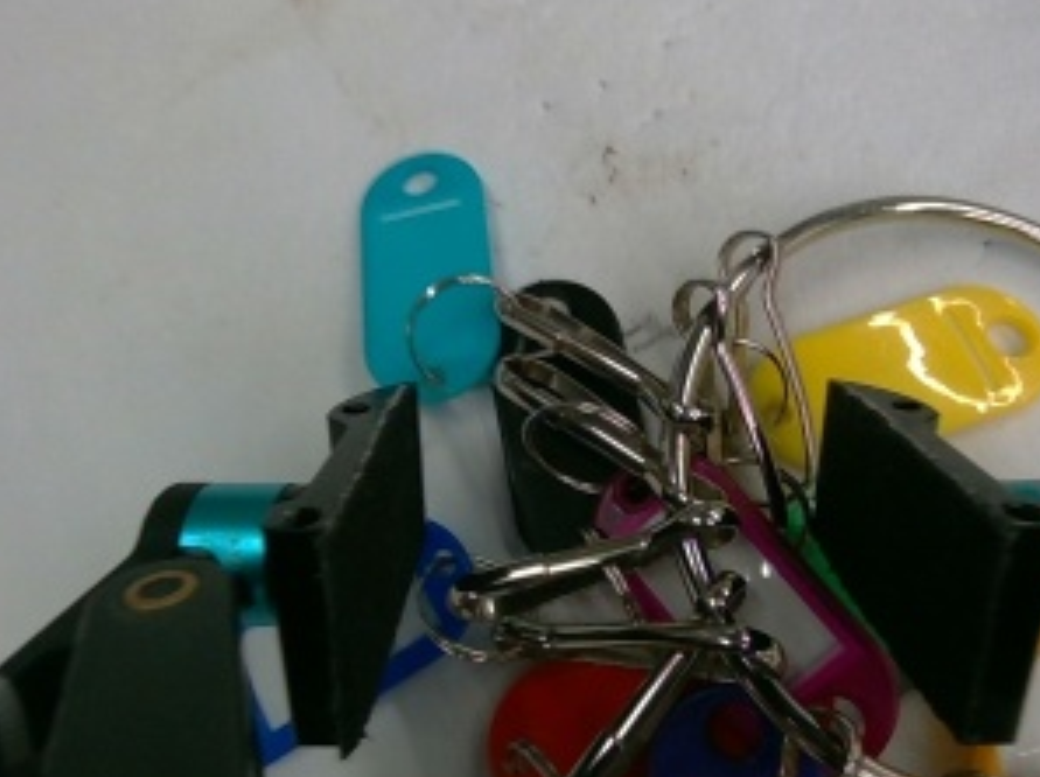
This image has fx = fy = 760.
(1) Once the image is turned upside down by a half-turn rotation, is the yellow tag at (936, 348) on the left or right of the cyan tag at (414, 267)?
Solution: Left
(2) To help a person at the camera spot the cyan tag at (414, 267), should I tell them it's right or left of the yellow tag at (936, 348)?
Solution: Left
